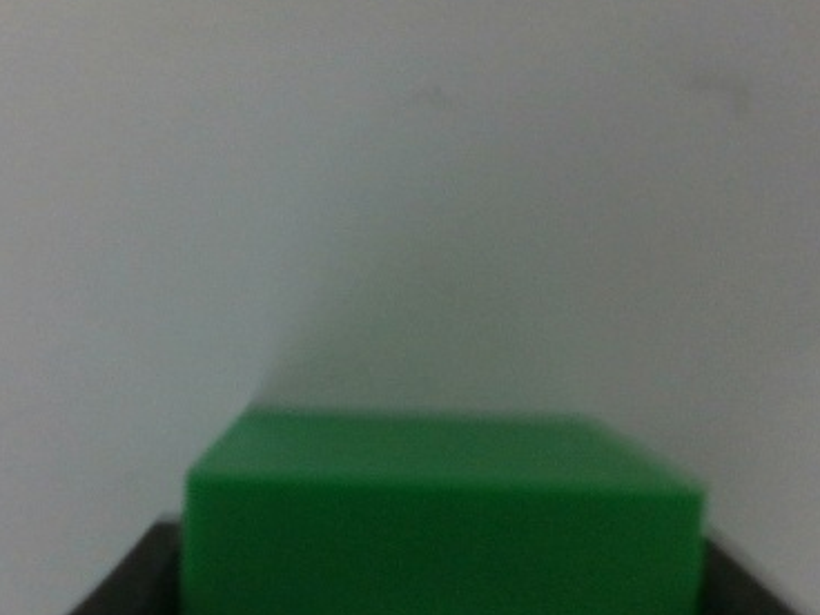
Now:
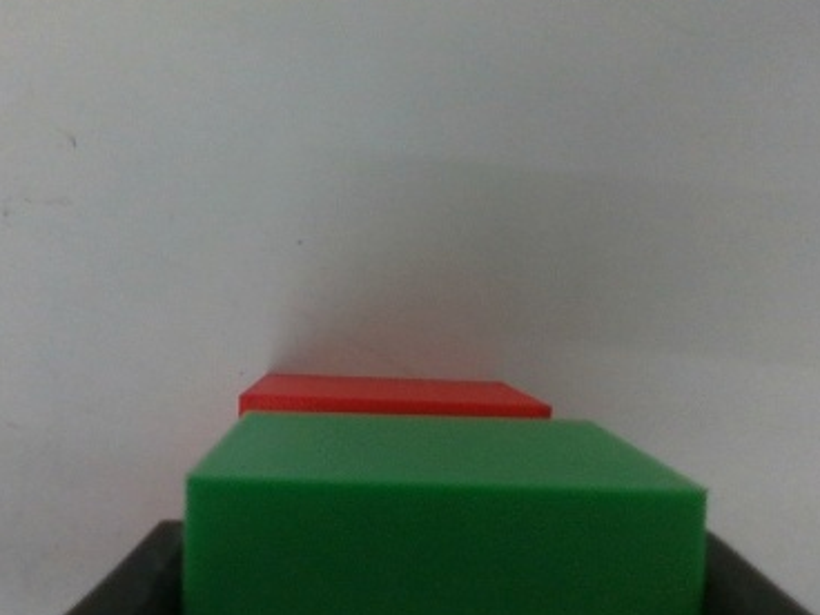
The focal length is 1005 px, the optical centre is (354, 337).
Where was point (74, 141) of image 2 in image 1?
out of view
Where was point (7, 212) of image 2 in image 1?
out of view
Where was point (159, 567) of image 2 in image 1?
on the gripper
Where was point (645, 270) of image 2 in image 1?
out of view
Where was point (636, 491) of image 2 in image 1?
on the gripper
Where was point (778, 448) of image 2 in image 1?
out of view
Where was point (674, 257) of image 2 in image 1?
out of view
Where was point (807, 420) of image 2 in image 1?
out of view
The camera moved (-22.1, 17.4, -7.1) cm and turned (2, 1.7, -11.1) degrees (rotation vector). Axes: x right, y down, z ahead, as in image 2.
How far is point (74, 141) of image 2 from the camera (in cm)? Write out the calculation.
Same point in image 1: out of view, so can't triangulate
Depth ≈ 20.0 cm
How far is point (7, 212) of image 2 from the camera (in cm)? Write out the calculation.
Same point in image 1: out of view, so can't triangulate
Depth ≈ 19.9 cm
